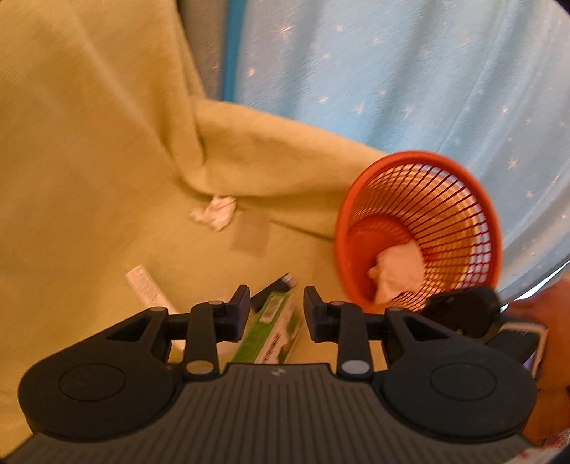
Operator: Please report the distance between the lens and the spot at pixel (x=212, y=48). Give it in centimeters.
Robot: Estimated at 36.4 centimeters.
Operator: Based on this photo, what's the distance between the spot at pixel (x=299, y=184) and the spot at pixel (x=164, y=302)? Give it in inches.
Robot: It comes to 9.8 inches.
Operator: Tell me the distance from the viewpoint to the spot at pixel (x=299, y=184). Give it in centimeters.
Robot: Roughly 38.8 centimeters from the viewpoint.
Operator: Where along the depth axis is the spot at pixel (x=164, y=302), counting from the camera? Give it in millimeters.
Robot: Roughly 291 millimeters from the viewpoint.
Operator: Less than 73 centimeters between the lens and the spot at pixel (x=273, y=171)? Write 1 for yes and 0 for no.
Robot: 1
